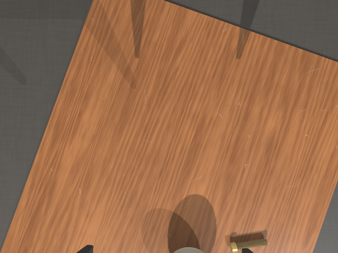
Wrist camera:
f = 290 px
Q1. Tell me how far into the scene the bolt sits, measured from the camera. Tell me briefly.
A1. Looks like 23.6 centimeters.

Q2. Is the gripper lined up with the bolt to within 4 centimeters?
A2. no

